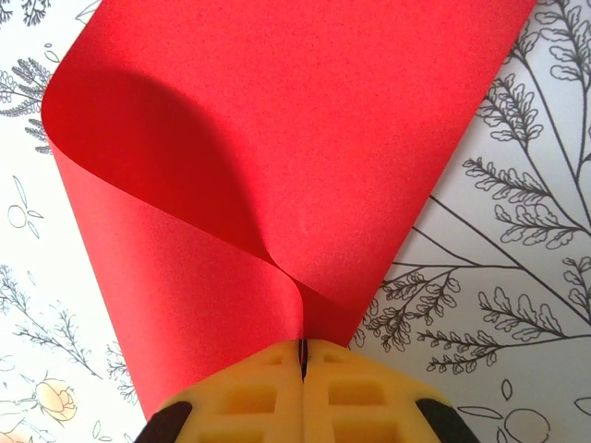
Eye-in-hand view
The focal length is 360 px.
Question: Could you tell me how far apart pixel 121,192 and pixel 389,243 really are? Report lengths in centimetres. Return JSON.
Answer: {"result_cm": 7.5}

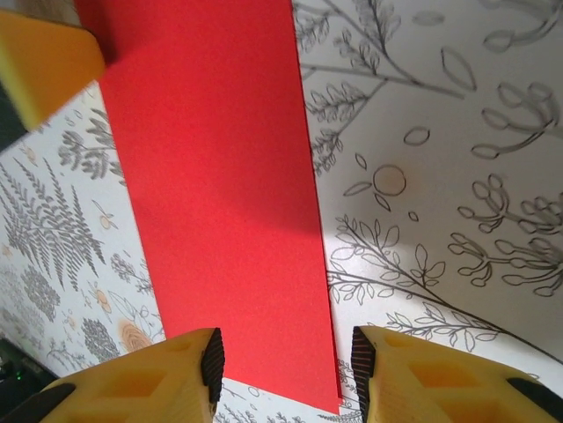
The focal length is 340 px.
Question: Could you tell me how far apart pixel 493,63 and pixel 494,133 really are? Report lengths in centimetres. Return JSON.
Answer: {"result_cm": 1.5}

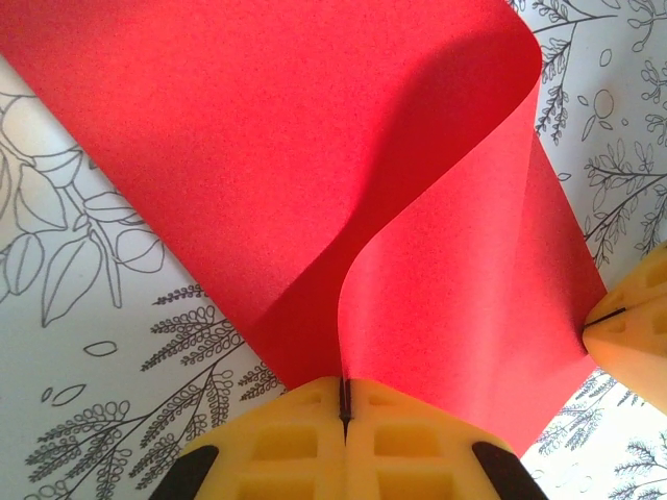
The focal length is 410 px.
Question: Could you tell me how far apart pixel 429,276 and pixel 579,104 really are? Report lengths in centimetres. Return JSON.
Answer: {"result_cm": 7.5}

